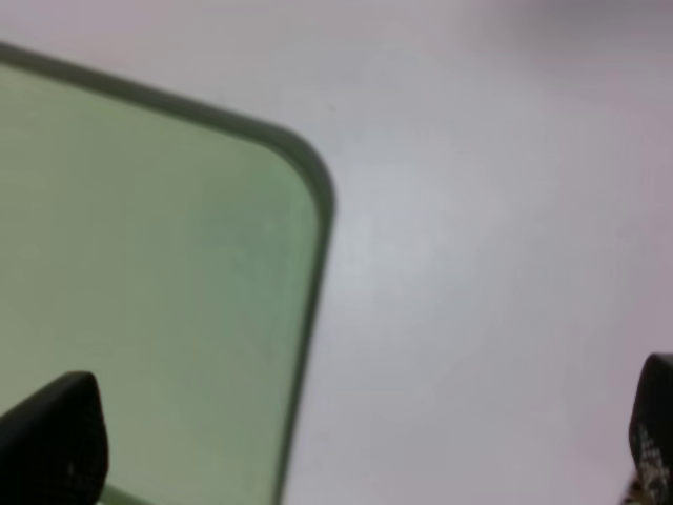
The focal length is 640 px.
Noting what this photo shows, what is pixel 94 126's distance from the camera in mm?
339

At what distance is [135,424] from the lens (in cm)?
10.4

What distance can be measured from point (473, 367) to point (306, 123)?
0.473 ft

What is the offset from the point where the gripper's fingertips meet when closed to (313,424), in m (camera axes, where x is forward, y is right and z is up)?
(0.242, -0.020, -0.066)

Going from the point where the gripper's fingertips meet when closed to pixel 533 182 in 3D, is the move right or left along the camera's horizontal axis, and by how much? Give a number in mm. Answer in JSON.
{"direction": "right", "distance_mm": 78}

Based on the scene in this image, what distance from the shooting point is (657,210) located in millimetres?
262

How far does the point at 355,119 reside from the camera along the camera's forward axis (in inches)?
11.40

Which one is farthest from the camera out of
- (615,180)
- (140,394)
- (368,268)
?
(368,268)

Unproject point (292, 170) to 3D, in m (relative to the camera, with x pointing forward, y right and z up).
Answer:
(0.309, -0.024, 0.041)

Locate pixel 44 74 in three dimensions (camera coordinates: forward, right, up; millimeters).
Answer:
(338, -156, 95)

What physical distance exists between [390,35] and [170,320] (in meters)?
0.205

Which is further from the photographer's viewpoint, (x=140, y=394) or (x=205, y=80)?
(x=205, y=80)

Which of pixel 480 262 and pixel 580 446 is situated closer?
pixel 580 446

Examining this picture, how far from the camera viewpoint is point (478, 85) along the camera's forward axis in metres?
0.266

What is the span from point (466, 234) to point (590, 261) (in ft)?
0.177

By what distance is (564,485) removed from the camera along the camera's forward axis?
0.324 metres

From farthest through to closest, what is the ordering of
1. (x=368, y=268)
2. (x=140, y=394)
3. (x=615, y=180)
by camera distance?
(x=368, y=268) → (x=615, y=180) → (x=140, y=394)

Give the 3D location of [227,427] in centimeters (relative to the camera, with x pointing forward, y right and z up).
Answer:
(39.0, -7.0, -10.4)

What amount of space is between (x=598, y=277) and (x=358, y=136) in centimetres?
12.3

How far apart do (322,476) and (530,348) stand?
153 millimetres

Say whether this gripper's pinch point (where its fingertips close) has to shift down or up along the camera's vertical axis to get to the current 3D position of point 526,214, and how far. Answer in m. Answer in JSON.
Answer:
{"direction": "up", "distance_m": 0.049}

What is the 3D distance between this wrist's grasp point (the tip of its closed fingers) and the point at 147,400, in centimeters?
4.0

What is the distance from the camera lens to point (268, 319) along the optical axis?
1.144 ft

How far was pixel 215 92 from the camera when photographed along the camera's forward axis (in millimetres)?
308

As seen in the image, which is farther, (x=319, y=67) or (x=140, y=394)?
(x=319, y=67)

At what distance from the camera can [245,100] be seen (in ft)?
0.999
